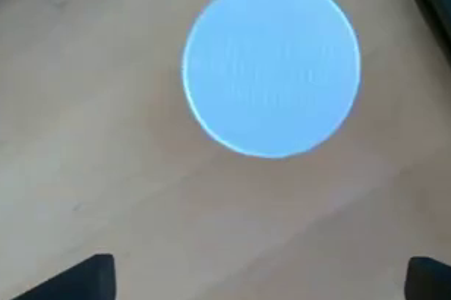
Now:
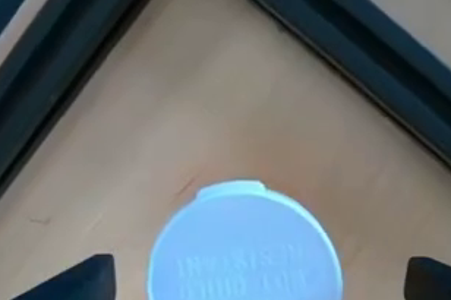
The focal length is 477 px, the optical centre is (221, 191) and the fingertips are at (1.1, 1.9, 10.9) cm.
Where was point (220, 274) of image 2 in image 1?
[255, 55]
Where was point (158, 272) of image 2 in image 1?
[198, 43]
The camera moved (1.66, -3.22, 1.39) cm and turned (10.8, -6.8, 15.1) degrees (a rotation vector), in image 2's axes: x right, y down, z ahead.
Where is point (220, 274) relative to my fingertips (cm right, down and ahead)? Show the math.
Same point in image 1: (255, 55)
Lens distortion: small
Corrected for the turn = (255, 55) rotated by (-10.8, 6.8, -15.1) degrees = (286, 135)
Disparity in y = 135 - 274 = -139 px
Pixels from centre = 135 - 191 = -56 px
Depth = (focal length * move down - pixels from centre * move ahead) / disparity = (477 * (-3.22) - (-56) * 1.39) / (-139) = (-1535.94 - (-77.84)) / (-139) = -1458.1 / (-139) = 10.5 cm
Right of the camera = (x - centre x) * depth / focal length = (220 - 221) * 10.5 / 477 = 0.0 cm
Down from the camera = (y - centre y) * depth / focal length = (274 - 191) * 10.5 / 477 = 1.8 cm
Offset = (right, down, depth) - fingertips = (0.0, 1.8, 10.5) - (1.1, 1.9, 10.9) = (-1.1, -0.1, -0.4) cm
Would closing now pinch that exact spot? yes
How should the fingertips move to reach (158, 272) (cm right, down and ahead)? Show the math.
Same point in image 1: (198, 43)
Lens distortion: small
Corrected for the turn = (198, 43) rotated by (-10.8, 6.8, -15.1) degrees = (229, 140)
Disparity in y = 140 - 272 = -132 px
Pixels from centre = 140 - 191 = -51 px
Depth = (focal length * move down - pixels from centre * move ahead) / disparity = (477 * (-3.22) - (-51) * 1.39) / (-132) = (-1535.94 - (-70.89)) / (-132) = -1465.05 / (-132) = 11.1 cm
Right of the camera = (x - centre x) * depth / focal length = (158 - 221) * 11.1 / 477 = -1.5 cm
Down from the camera = (y - centre y) * depth / focal length = (272 - 191) * 11.1 / 477 = 1.9 cm
Offset = (right, down, depth) - fingertips = (-1.5, 1.9, 11.1) - (1.1, 1.9, 10.9) = (-2.6, 0.0, 0.2) cm
Would closing now pinch that exact spot? maybe
